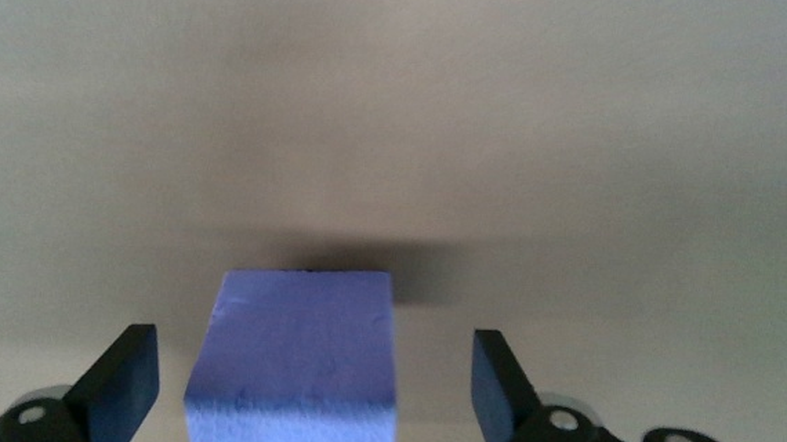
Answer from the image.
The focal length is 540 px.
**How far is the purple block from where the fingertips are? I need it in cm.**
Approx. 2.5 cm

